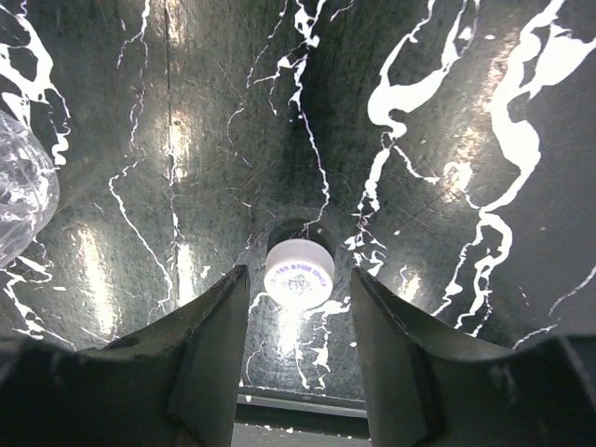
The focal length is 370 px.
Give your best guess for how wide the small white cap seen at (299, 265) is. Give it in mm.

About 29 millimetres.

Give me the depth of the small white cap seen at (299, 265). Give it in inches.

About 5.8 inches.

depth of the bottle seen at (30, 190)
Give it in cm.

About 14.8 centimetres.

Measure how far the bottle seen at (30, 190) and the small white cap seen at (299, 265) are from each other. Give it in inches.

About 4.5 inches.

